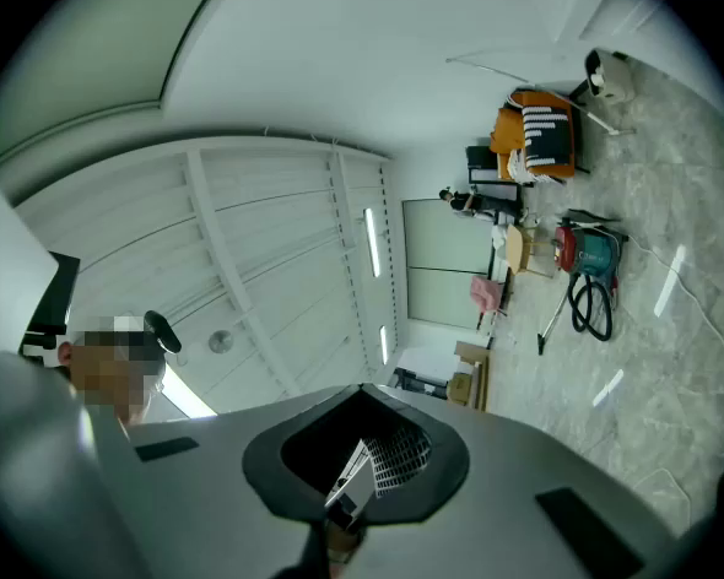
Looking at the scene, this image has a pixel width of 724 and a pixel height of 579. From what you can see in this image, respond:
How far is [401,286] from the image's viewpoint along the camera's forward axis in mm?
5264

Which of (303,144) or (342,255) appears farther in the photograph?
(342,255)

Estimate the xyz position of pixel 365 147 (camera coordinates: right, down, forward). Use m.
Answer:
(0.063, -2.481, 2.816)

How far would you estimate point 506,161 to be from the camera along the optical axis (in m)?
1.961

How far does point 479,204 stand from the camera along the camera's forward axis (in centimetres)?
280.2

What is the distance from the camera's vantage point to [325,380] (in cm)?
296.0

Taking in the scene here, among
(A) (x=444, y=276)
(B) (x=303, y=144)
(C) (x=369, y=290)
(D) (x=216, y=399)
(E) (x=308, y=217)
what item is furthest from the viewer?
(A) (x=444, y=276)

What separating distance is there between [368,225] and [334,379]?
2.789 metres

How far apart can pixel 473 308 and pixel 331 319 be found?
3838 mm

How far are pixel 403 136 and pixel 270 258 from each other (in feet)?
8.589

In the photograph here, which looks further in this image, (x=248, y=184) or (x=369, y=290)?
(x=369, y=290)

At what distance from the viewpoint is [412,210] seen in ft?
13.933

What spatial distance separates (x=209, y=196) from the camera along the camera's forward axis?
3.682ft

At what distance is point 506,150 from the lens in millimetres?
1805

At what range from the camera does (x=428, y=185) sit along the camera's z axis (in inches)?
143.67

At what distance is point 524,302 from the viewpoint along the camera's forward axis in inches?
98.50

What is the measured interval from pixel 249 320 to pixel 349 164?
9.467 ft

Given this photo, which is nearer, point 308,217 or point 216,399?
point 216,399

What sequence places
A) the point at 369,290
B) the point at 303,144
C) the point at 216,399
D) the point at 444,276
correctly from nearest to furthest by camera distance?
the point at 216,399
the point at 303,144
the point at 369,290
the point at 444,276

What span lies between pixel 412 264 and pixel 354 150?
318.6 centimetres

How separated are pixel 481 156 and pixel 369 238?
7.755ft

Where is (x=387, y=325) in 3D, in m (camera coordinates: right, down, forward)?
(0.717, 1.028, 5.180)

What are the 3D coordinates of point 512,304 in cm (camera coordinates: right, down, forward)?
(309.5, 29.0, 322.2)
